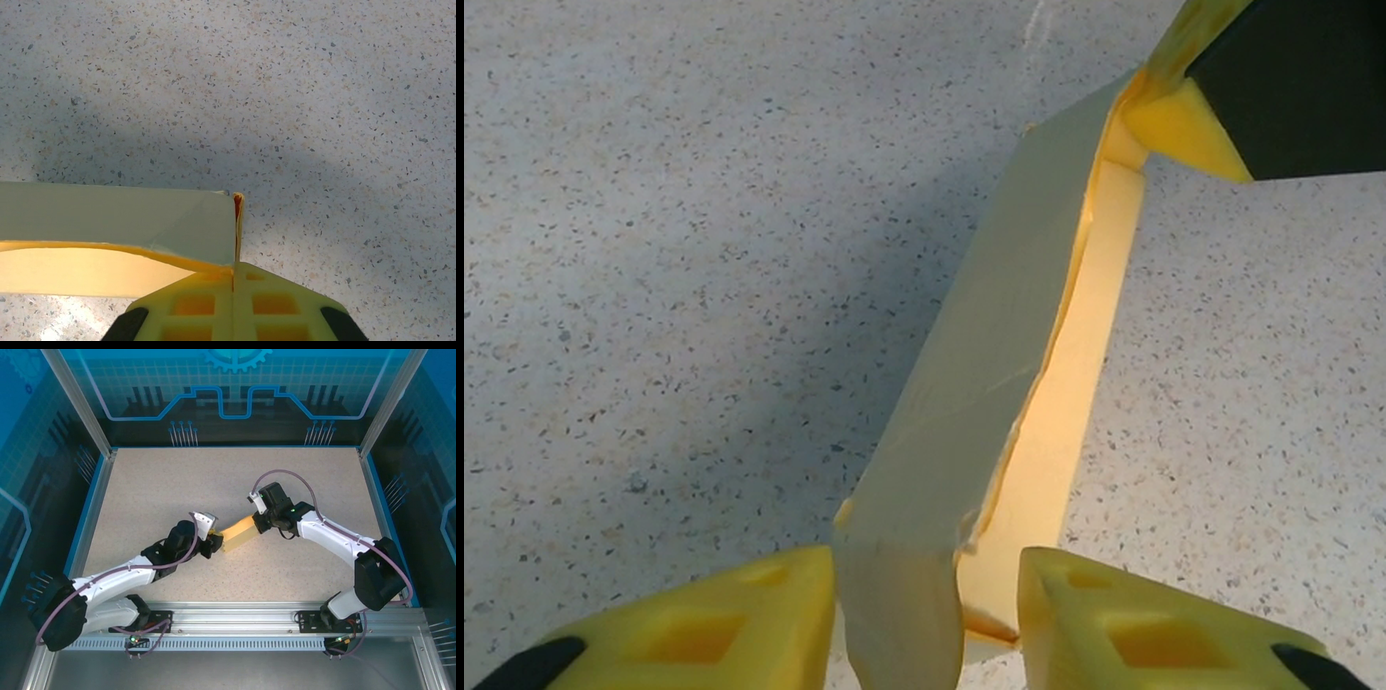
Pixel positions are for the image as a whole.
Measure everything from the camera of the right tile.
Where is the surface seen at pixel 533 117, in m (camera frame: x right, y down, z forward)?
(-0.194, -0.113, 0.300)

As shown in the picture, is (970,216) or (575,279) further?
(970,216)

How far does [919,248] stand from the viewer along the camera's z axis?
297 millimetres

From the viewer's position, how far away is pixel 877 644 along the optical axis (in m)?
0.107

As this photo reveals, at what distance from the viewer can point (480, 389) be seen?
0.224 m

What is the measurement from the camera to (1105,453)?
10.04 inches

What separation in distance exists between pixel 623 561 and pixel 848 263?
0.503 feet

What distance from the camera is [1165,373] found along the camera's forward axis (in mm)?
283

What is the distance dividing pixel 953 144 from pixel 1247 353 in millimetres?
187

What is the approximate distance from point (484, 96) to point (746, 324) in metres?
0.190

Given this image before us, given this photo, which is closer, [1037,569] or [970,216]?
[1037,569]

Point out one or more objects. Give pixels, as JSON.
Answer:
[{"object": "paper box", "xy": [1021, 401]}]

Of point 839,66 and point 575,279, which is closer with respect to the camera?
point 575,279

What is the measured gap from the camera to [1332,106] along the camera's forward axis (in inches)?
5.48

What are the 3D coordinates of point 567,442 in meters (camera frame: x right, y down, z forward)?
(-0.131, 0.036, 0.220)

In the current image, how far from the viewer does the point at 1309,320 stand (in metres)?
0.317

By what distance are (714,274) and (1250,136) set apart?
0.692ft

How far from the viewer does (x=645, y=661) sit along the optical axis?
6.0 centimetres
